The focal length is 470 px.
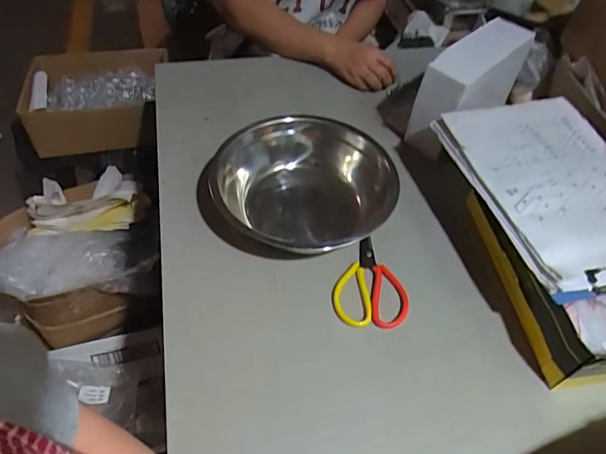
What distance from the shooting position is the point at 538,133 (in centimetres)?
68.4

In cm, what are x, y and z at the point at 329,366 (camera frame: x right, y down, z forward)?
(3.1, 16.2, 54.8)

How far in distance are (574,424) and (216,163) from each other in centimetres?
56.6

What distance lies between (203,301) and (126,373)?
58.3 centimetres

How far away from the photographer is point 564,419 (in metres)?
0.522

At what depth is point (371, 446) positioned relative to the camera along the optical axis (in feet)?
1.630

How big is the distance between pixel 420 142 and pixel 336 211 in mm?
220

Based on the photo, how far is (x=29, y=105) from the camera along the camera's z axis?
97.7cm

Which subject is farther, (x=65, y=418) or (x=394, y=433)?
(x=394, y=433)

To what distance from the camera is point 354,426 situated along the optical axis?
51.1 cm

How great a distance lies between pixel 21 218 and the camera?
3.470ft

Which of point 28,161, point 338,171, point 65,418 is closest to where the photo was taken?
point 65,418

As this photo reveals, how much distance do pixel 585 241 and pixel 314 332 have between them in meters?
0.335

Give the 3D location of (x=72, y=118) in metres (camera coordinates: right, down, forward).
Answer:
(-0.494, -0.233, 1.025)

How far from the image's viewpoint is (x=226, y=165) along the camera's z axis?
704 millimetres

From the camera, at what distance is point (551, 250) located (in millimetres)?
540

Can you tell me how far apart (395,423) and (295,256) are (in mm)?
243

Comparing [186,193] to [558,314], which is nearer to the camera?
[558,314]

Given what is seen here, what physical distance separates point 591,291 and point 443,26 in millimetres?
935

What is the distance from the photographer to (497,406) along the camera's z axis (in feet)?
1.742

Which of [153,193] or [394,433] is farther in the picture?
[153,193]

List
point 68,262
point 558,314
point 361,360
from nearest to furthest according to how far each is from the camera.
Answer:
point 558,314 < point 361,360 < point 68,262

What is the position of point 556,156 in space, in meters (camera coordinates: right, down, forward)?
(0.353, -0.097, 0.651)
